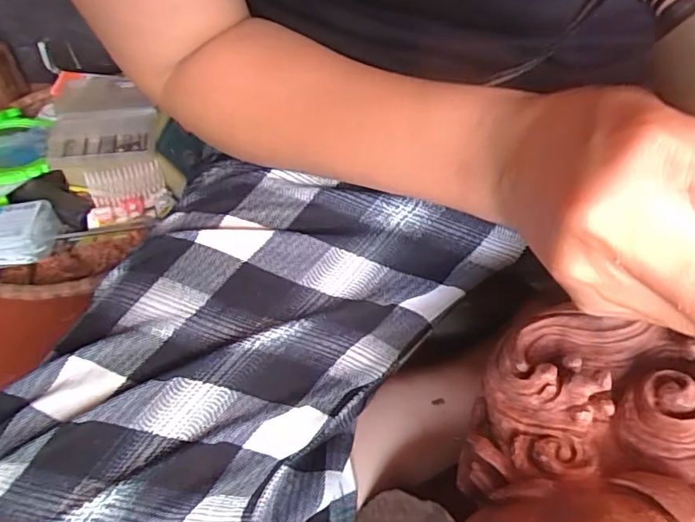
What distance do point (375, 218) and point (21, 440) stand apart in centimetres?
21.1

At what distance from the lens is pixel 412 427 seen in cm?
35.5

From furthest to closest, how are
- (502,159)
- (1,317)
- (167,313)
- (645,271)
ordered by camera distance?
1. (1,317)
2. (167,313)
3. (502,159)
4. (645,271)

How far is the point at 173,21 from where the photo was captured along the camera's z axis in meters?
0.260

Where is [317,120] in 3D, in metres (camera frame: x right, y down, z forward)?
(-0.014, -0.066, 0.256)

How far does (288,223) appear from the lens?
31.2cm

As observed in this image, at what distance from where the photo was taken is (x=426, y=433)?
1.176 feet

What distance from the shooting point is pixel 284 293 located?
0.297m

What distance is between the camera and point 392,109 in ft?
0.762

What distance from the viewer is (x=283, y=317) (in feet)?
0.957

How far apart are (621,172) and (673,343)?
12.0cm

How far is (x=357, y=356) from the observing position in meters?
0.307

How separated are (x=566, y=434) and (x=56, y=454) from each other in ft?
0.744

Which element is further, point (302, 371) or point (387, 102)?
point (302, 371)

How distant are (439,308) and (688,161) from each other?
8.62 inches

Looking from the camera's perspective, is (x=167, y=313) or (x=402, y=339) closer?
(x=167, y=313)

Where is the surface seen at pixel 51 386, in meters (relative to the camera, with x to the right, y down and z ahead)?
(-0.148, 0.063, 0.271)

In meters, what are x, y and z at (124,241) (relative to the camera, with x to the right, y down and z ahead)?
(-0.220, -0.019, 0.535)

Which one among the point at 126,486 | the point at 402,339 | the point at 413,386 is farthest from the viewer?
the point at 413,386

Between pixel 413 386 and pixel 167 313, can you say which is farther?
pixel 413 386

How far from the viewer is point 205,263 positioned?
11.71 inches

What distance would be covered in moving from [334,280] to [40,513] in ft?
0.580

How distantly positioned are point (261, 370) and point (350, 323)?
5.4cm
